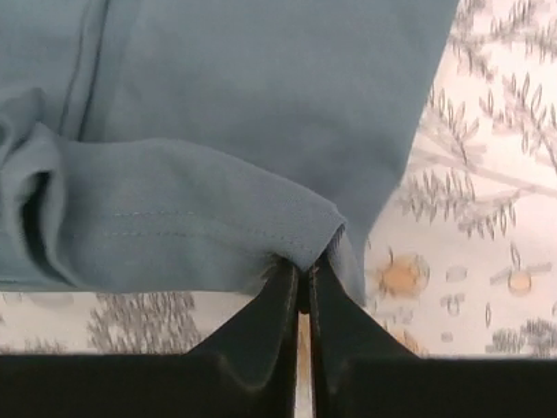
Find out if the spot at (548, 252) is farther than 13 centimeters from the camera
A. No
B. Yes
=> B
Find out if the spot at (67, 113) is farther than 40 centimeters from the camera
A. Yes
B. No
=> B
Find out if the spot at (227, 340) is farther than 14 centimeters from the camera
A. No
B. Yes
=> A
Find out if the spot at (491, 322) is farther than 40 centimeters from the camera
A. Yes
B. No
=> B
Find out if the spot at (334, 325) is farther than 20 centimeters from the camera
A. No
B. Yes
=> A
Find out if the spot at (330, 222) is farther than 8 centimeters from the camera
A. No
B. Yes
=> B
